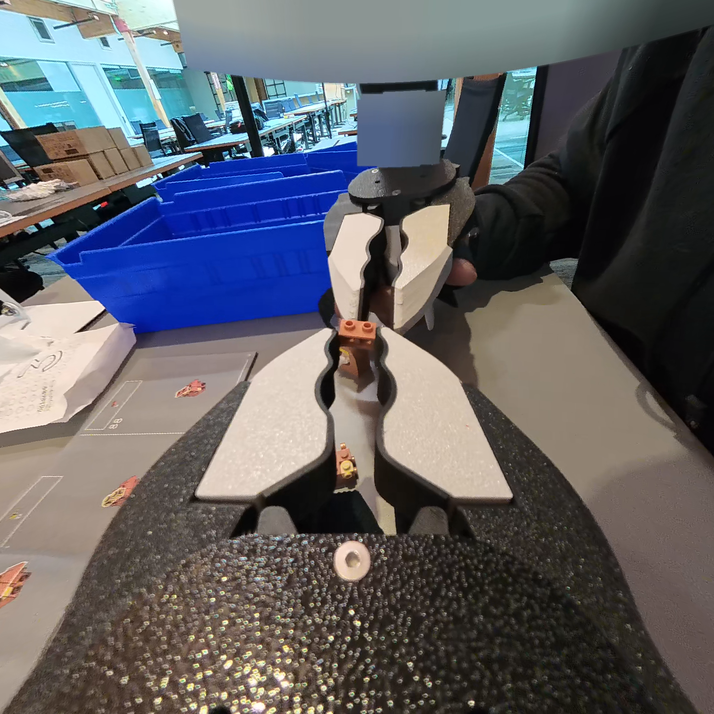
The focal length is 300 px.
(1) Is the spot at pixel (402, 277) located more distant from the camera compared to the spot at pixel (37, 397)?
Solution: no
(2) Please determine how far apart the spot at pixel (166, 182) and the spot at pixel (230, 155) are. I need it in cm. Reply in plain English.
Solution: Going straight from the spot at pixel (166, 182) to the spot at pixel (230, 155) covers 400.3 cm.
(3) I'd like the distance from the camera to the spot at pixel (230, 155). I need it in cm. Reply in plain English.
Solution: The depth of the spot at pixel (230, 155) is 376.5 cm.
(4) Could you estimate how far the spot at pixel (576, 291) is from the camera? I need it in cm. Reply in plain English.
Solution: The depth of the spot at pixel (576, 291) is 31.1 cm.
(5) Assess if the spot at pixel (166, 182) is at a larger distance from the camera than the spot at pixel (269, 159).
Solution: no
